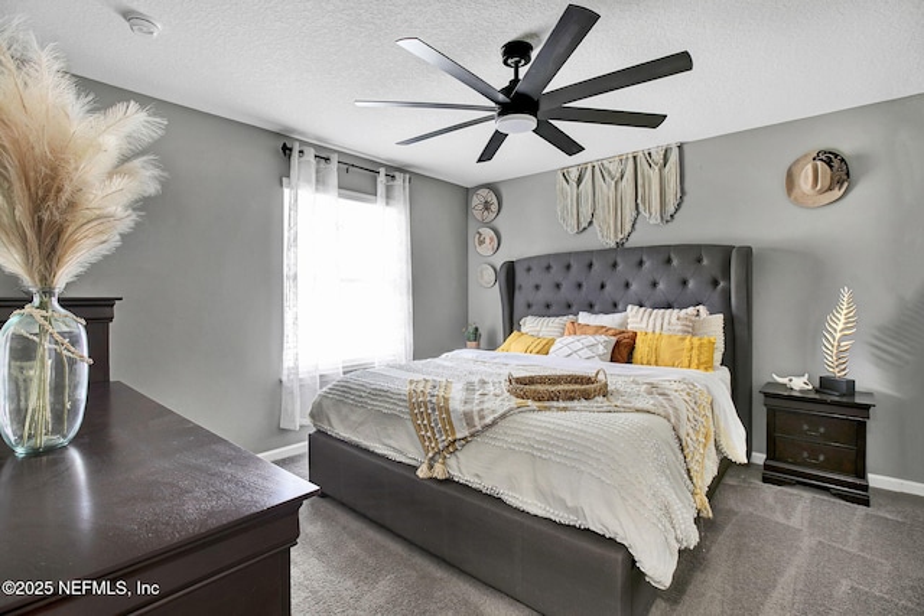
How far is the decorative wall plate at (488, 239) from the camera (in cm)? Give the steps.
Endpoints: (486, 226), (486, 256)
Physical size ≈ 33.9 cm
Size in the image = 256 − 226 = 30 px
Focal length ≈ 440 px
Depth = focal length × physical size / size in the image = 440 × 33.9 / 30 = 497.2 cm
